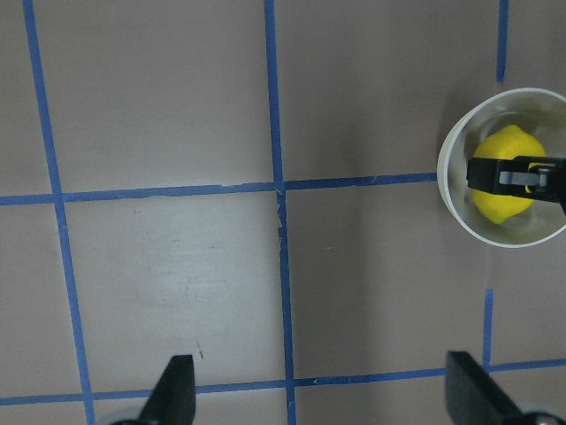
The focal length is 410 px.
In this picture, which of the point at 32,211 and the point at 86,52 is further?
the point at 32,211

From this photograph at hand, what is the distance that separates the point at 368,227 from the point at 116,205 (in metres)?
0.28

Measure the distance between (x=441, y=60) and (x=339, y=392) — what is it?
395 millimetres

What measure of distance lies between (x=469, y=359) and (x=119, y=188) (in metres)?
0.39

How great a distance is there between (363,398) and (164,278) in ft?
0.92

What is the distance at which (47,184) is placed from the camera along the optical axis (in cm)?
43.5

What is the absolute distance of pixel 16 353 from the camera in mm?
469

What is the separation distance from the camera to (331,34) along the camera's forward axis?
420mm

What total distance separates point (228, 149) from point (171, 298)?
18.1 cm

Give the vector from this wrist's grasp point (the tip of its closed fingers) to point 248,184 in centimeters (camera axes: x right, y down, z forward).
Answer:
(-5.3, -9.0, 28.4)

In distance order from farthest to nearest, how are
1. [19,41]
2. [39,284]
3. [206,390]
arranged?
[206,390] > [39,284] > [19,41]

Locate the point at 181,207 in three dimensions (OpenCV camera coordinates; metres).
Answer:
(-0.113, -0.007, 0.446)

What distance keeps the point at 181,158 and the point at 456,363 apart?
360 mm

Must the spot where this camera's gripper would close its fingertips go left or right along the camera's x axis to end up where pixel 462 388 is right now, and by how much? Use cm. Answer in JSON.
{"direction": "right", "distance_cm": 4.4}

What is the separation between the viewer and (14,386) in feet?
1.56

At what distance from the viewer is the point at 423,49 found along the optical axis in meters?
0.43

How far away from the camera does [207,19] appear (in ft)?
1.35

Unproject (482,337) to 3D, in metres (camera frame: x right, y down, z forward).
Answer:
(0.236, 0.148, 0.492)

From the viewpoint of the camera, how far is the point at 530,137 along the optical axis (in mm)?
403

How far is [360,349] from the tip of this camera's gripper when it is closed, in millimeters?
351

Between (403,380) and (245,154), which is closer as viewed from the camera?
(245,154)

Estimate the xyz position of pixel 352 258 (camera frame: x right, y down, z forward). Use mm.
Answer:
(76, 51, 466)

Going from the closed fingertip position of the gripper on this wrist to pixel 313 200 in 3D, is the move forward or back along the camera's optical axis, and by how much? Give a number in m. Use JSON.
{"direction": "forward", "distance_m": 0.291}

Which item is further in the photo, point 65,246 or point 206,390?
point 206,390

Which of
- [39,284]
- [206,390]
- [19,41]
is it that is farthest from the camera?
[206,390]

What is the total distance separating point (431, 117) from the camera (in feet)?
1.45

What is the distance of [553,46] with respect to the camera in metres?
0.43
